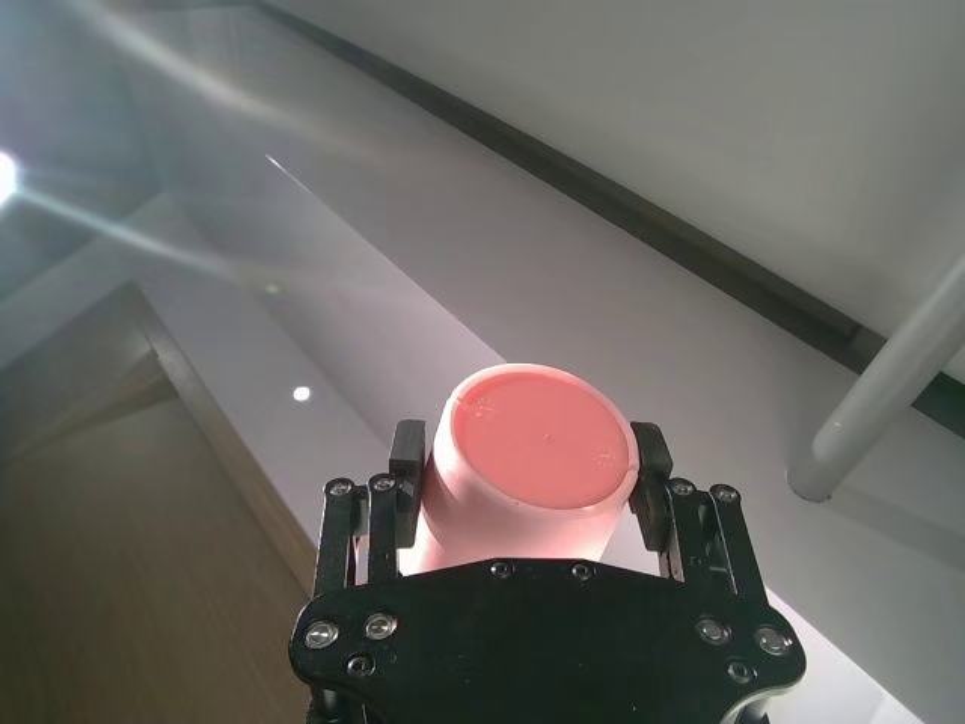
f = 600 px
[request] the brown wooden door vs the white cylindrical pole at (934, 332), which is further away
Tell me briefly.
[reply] Probably the brown wooden door.
